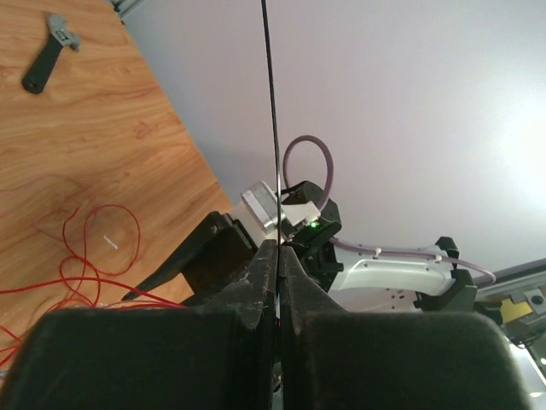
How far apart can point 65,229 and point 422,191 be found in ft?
2.376

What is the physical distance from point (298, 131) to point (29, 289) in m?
0.608

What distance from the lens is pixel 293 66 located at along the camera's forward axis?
0.745m

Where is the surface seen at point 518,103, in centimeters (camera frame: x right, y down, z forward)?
(49.9, -21.6, 68.4)

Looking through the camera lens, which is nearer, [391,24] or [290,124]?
[391,24]

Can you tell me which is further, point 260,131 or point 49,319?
point 260,131

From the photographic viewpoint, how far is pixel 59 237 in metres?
0.409

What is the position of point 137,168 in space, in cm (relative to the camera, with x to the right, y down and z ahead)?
(-24.8, -6.9, 58.7)

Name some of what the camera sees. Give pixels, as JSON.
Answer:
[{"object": "zip tie", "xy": [273, 109]}]

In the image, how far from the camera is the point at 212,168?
881mm

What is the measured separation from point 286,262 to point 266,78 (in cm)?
72.4

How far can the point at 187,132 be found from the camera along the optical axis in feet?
2.583

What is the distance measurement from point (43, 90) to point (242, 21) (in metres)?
0.441

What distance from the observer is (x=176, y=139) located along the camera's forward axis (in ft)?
2.413

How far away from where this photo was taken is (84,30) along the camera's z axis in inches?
23.72

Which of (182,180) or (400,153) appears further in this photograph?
(400,153)

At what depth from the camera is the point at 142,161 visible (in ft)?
1.979

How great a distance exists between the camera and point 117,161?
54.8 centimetres
